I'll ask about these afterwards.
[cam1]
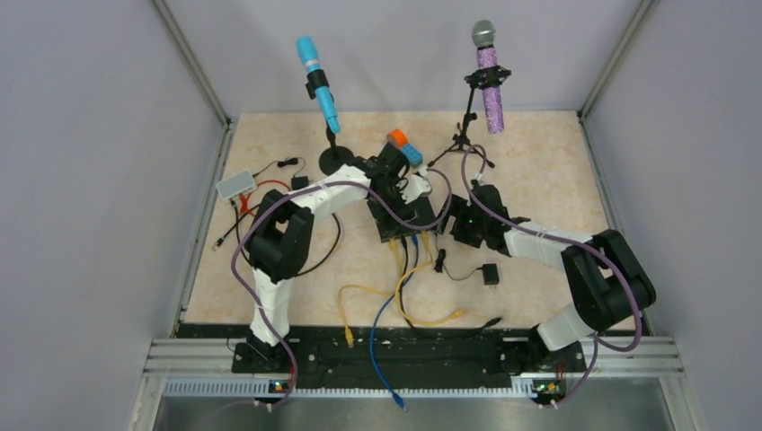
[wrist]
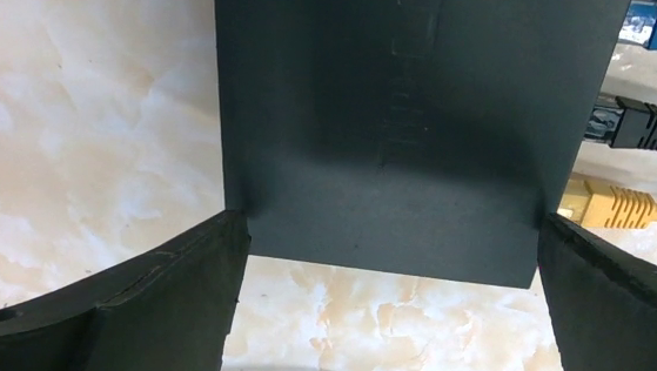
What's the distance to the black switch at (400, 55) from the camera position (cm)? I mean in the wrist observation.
Around 12.4 cm
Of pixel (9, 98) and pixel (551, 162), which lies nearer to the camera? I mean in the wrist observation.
Pixel (551, 162)
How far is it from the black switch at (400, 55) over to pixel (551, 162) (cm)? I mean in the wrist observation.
Around 5.2 cm
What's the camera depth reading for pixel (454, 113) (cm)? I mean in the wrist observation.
Around 13.0 cm
